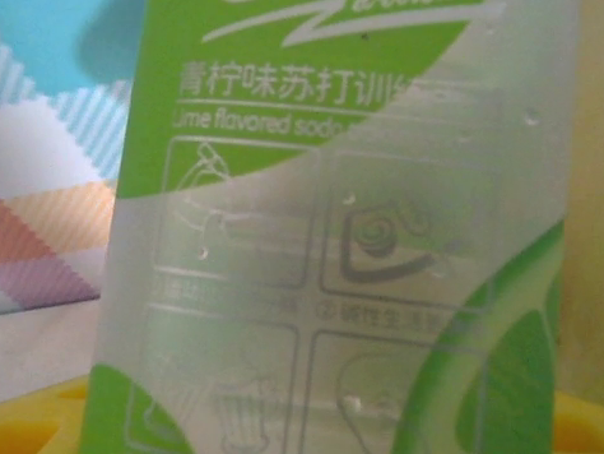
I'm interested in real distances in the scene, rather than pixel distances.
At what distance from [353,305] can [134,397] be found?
0.094 ft

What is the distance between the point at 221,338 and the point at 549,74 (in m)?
0.052

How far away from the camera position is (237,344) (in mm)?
60

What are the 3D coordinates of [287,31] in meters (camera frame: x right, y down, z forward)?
(-0.002, -0.025, 0.063)

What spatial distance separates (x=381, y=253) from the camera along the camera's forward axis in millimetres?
61

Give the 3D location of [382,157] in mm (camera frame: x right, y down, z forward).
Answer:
(10, -9, 62)

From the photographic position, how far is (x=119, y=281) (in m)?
0.063

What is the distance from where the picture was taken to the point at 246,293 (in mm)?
60

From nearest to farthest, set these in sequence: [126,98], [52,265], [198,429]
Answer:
[198,429] → [126,98] → [52,265]

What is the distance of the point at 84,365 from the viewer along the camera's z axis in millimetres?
477

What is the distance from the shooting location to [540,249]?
6.1 cm

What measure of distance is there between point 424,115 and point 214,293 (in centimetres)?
3.4

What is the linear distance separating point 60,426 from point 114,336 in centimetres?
1.7

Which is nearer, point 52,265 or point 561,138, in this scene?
point 561,138

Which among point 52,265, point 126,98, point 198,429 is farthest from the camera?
point 52,265

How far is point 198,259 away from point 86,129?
12.20 inches

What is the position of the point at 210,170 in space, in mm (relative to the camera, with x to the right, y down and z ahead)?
(-11, -7, 62)

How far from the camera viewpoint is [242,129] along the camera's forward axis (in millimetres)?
62

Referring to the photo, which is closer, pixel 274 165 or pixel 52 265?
pixel 274 165

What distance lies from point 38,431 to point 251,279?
3.9cm

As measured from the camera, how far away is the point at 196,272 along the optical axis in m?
0.061

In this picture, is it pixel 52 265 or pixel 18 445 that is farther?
pixel 52 265

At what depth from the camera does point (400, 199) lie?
61mm
